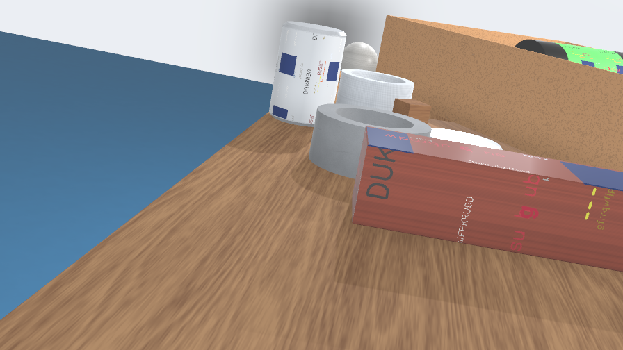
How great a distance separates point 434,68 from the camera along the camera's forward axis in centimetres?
108.5

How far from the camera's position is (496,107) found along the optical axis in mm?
970

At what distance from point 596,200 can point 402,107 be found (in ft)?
1.383

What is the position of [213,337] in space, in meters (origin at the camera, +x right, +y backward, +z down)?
(-0.047, -0.353, 0.077)

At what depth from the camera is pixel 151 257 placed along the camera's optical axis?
1.405 ft

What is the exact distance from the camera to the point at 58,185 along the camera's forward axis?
103.90 inches

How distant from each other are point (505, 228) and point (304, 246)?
155 mm

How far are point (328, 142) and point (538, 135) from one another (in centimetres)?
34.6

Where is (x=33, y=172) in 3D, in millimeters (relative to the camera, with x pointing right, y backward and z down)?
(-1020, -2728, -9)

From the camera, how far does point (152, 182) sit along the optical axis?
9.369 feet

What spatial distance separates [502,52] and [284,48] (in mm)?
305

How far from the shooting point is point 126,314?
1.182ft

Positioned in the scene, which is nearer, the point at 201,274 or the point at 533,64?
the point at 201,274

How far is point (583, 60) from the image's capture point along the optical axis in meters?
0.986

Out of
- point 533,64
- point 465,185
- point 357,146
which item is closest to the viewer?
point 465,185

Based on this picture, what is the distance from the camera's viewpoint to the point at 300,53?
0.824 m

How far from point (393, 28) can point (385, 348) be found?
876mm

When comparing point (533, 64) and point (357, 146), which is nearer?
point (357, 146)

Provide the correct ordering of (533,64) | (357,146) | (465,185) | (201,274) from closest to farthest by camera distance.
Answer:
1. (201,274)
2. (465,185)
3. (357,146)
4. (533,64)

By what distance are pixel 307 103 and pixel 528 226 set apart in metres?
0.359

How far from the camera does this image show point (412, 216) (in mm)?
542

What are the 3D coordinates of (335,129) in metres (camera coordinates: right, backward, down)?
(0.022, -0.669, -0.041)

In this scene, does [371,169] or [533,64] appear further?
[533,64]
